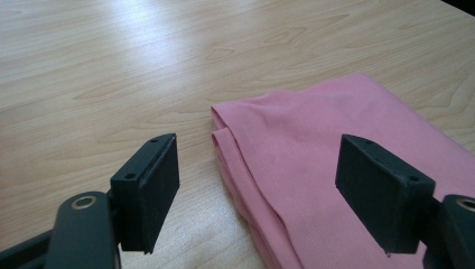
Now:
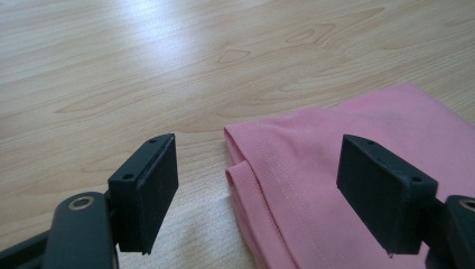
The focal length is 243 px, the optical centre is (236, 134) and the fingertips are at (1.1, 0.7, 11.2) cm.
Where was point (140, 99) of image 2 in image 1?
[142, 88]
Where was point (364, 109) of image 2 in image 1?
[324, 92]
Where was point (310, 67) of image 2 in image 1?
[284, 62]
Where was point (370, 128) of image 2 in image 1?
[325, 104]
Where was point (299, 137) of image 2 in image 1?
[270, 111]
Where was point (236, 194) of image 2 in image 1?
[222, 155]
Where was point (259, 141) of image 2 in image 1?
[238, 115]
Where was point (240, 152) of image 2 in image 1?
[224, 124]
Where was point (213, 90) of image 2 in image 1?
[203, 80]
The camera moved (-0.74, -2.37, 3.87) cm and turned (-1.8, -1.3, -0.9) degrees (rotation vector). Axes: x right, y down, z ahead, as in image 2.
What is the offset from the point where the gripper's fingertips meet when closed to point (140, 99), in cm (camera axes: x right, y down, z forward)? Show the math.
In image 1: (142, 88)
Lens distortion: small
Corrected for the turn = (142, 88) rotated by (1.8, 1.3, 0.9) degrees = (148, 79)
Disparity in y = 79 − 99 = -20 px
Pixels from centre = 79 − 134 = -55 px
Depth = (focal length × move down − pixels from centre × move ahead) ÷ disparity = (243 × (-2.37) − (-55) × 3.87) ÷ (-20) = (-575.91 − (-212.85)) ÷ (-20) = -363.06 ÷ (-20) = 18.2 cm
Right of the camera = (x − centre x) × depth ÷ focal length = (140 − 236) × 18.2 ÷ 243 = -7.2 cm
Down from the camera = (y − centre y) × depth ÷ focal length = (99 − 134) × 18.2 ÷ 243 = -2.6 cm
Offset = (right, down, depth) − fingertips = (-7.2, -2.6, 18.2) − (1.1, 0.7, 11.2) = (-8.3, -3.3, 7.0) cm
Between the fingers? no
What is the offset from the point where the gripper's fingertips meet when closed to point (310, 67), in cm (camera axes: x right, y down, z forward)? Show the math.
In image 1: (284, 62)
Lens distortion: small
Corrected for the turn = (284, 62) rotated by (1.8, 1.3, 0.9) degrees = (291, 54)
Disparity in x = 291 − 310 = -19 px
Pixels from centre = 291 − 236 = 55 px
Depth = (focal length × move right − pixels from centre × move ahead) ÷ disparity = (243 × (-0.74) − 55 × 3.87) ÷ (-19) = (-179.82 − 212.85) ÷ (-19) = -392.67 ÷ (-19) = 20.7 cm
Right of the camera = (x − centre x) × depth ÷ focal length = (310 − 236) × 20.7 ÷ 243 = 6.3 cm
Down from the camera = (y − centre y) × depth ÷ focal length = (67 − 134) × 20.7 ÷ 243 = -5.7 cm
Offset = (right, down, depth) − fingertips = (6.3, -5.7, 20.7) − (1.1, 0.7, 11.2) = (5.2, -6.4, 9.5) cm
Between the fingers? no
